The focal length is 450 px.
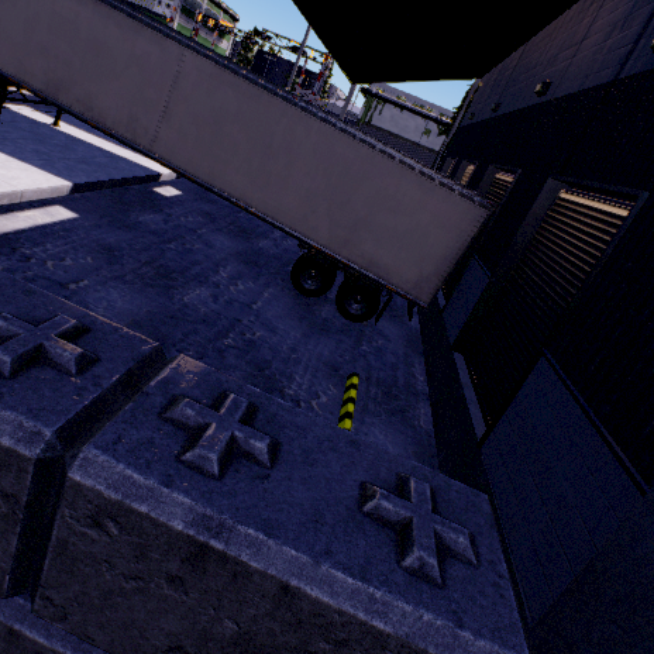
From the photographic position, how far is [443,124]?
63.9 m

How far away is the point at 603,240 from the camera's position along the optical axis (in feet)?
18.3

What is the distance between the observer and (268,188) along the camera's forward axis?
10.2 m

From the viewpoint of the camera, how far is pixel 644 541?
3.01 metres

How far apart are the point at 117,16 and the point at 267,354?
27.2 feet

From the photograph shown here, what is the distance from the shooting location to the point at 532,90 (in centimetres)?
1101

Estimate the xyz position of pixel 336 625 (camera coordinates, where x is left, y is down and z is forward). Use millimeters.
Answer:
(-28, 1098, 1808)

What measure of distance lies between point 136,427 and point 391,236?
29.4ft

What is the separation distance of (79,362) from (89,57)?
1079cm

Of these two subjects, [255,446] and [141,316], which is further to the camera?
[141,316]

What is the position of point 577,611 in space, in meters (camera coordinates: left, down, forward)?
(-1.66, 1.87, 3.32)

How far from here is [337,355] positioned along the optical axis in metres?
9.38

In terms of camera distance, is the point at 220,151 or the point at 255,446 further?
the point at 220,151

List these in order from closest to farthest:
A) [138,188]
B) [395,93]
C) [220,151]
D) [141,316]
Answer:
[141,316], [220,151], [138,188], [395,93]

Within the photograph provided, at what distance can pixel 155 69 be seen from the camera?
9.54 m

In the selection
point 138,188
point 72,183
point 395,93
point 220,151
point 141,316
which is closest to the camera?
point 141,316

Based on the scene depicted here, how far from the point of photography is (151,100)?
9808mm

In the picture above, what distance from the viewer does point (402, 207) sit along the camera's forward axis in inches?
393

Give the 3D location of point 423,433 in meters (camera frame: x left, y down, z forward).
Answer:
(-1.71, 1.85, 8.43)

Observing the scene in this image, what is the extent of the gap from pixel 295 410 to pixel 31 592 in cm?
145

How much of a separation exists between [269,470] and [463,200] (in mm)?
8990

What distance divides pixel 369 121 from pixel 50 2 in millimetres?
63228

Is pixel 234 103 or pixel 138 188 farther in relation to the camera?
pixel 138 188
